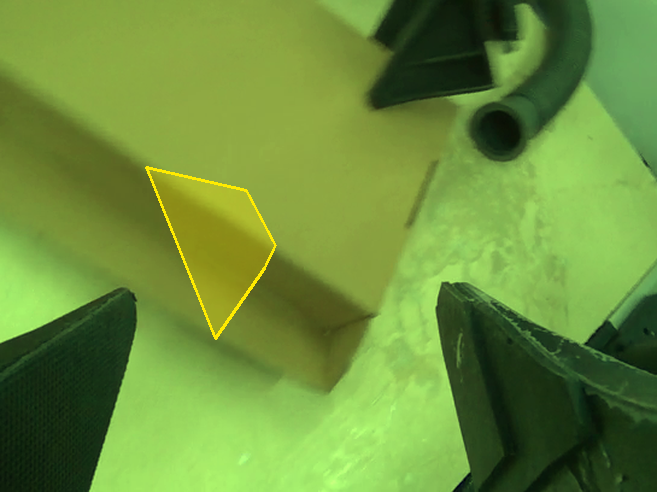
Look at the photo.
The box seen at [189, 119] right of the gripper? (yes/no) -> no
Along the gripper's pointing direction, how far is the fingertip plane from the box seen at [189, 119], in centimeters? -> 14.5
